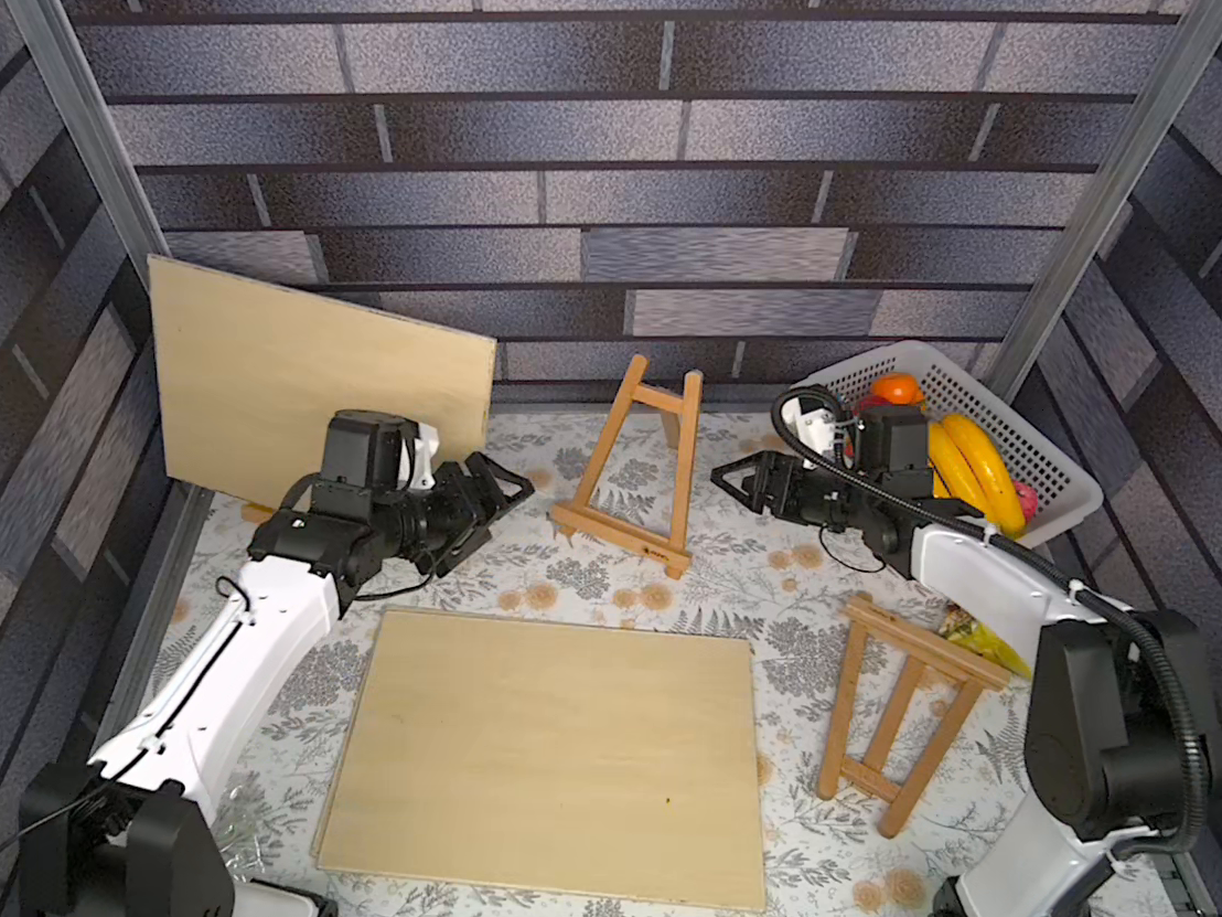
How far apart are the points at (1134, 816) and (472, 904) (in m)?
0.583
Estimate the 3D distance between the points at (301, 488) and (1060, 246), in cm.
99.3
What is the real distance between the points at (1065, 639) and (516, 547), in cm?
68.7
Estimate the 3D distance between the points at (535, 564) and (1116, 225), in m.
0.838
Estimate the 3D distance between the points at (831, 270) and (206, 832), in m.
0.995
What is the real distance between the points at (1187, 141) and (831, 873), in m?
0.878
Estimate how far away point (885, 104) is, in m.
0.922
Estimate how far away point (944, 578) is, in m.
0.652
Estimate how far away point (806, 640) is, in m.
0.987
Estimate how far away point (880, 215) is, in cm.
103.2
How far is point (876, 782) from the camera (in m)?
0.849
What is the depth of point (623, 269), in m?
1.092
